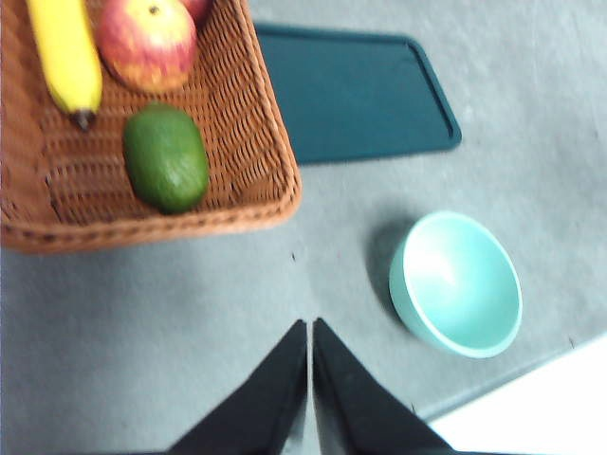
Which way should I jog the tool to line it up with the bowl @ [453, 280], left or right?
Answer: right
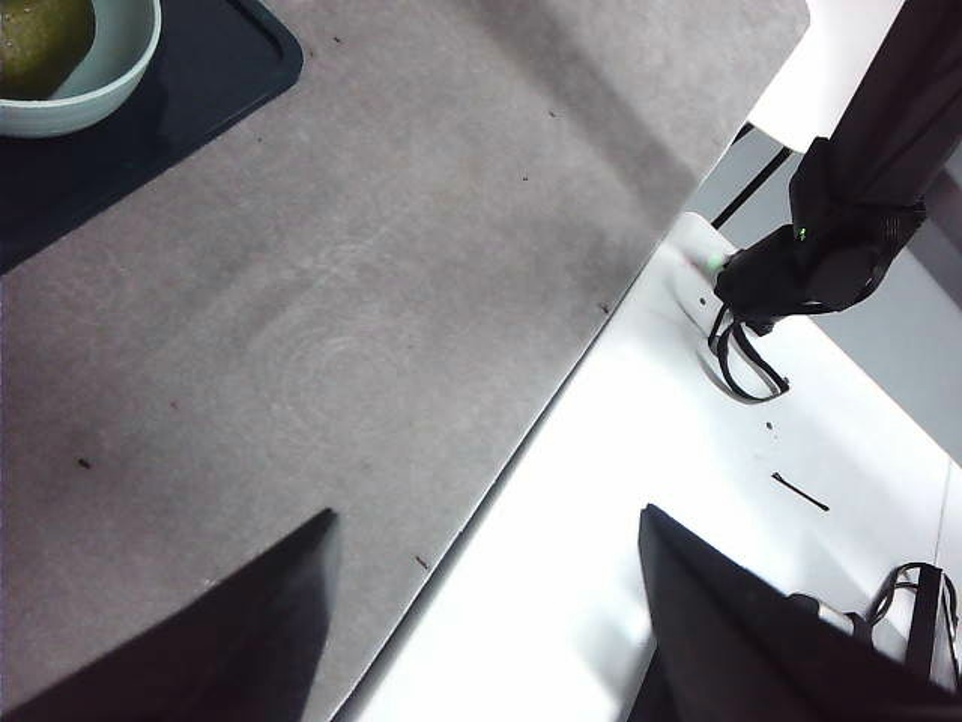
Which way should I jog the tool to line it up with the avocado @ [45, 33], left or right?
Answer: left
